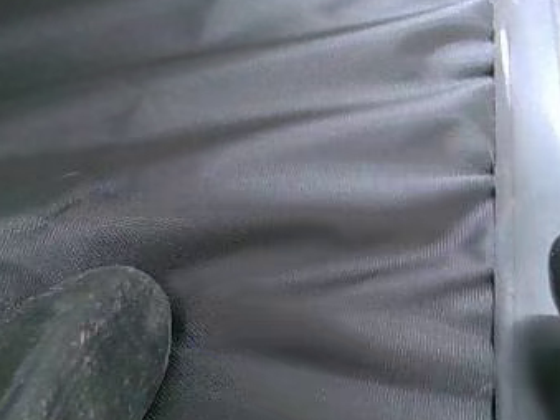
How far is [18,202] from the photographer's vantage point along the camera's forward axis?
12.5cm

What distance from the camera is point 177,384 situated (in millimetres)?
100

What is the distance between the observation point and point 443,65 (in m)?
0.158

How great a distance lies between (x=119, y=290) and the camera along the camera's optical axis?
3.39 inches

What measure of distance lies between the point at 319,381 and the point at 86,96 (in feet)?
0.269

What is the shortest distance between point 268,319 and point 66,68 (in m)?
0.082

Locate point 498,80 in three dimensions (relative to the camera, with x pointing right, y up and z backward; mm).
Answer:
(50, 30, -151)

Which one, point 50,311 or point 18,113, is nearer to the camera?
point 50,311

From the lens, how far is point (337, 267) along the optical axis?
0.115m

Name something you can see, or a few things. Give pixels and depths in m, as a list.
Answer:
- dark strap (531, 118): 0.138 m

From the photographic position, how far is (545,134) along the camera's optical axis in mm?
133

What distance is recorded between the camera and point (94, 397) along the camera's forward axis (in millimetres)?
74

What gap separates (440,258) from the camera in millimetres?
116

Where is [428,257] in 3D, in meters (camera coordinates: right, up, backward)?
(0.026, -0.008, -0.116)

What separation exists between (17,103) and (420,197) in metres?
0.087

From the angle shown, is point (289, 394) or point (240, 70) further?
point (240, 70)

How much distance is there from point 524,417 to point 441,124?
0.199ft
